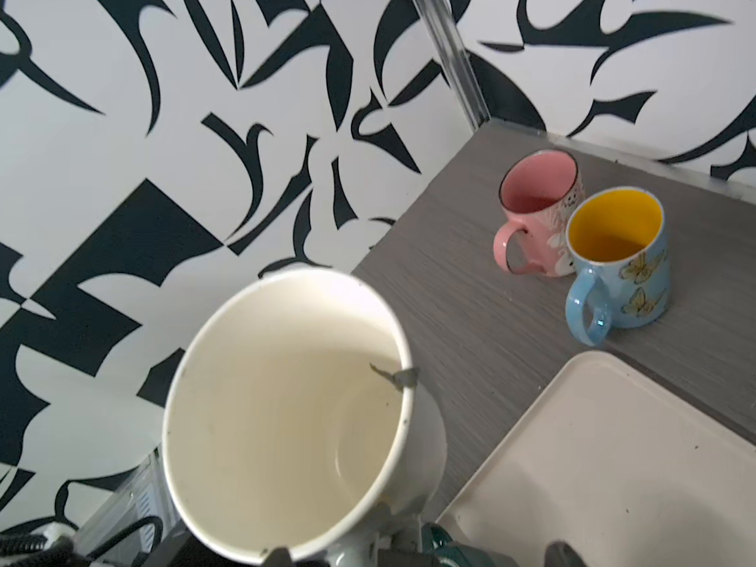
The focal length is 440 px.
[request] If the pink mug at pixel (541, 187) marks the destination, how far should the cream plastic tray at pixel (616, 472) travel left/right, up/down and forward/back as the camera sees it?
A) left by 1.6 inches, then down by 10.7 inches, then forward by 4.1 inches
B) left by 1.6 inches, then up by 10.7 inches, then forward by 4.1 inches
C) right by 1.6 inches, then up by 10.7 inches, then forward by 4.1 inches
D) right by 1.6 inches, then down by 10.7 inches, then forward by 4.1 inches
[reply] B) left by 1.6 inches, then up by 10.7 inches, then forward by 4.1 inches
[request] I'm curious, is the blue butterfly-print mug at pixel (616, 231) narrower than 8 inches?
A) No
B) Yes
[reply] B) Yes
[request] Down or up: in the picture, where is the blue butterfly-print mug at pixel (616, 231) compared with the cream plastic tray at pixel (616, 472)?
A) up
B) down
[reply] A) up
